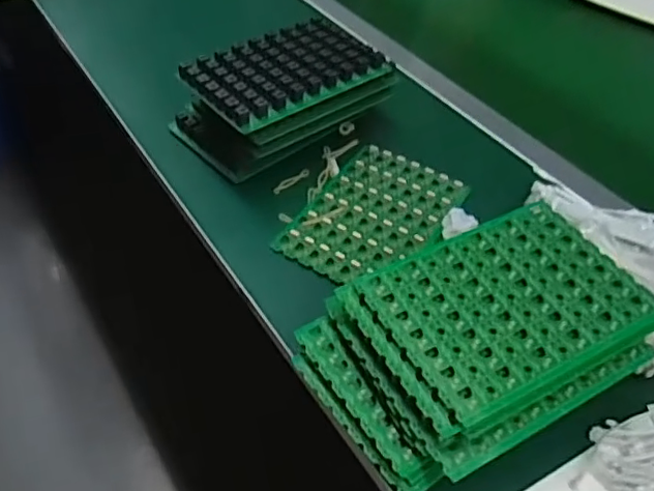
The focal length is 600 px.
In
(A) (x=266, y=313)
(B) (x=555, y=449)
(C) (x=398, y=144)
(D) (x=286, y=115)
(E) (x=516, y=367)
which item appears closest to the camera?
(E) (x=516, y=367)

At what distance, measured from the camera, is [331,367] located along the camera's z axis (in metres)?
0.425

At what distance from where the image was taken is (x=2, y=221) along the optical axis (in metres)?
1.490

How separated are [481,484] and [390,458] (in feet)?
0.246

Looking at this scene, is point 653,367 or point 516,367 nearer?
point 516,367

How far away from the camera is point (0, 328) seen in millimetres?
1228

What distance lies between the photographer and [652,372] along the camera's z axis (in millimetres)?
484

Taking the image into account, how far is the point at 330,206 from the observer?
1.912ft

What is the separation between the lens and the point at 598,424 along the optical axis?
1.520 feet

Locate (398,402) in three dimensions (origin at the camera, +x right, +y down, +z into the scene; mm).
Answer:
(45, 101, 396)

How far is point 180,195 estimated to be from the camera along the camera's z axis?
0.578 meters

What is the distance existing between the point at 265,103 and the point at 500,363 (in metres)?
0.301

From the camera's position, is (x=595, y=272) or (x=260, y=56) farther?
(x=260, y=56)

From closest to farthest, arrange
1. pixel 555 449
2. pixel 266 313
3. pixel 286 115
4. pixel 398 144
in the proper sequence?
pixel 555 449, pixel 266 313, pixel 286 115, pixel 398 144

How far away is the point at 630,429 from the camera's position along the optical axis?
0.464 meters

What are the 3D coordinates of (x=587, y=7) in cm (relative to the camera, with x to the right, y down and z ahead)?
(39.1, -36.0, 94.8)

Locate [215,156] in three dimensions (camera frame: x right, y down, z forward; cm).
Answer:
(-11.4, -9.1, 60.8)

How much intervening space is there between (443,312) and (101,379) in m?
0.992

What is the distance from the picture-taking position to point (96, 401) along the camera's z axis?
3.945 ft

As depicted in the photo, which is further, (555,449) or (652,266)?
(652,266)

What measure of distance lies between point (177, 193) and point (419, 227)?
235mm

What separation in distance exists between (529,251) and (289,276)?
7.70 inches

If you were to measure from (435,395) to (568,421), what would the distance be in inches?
5.48
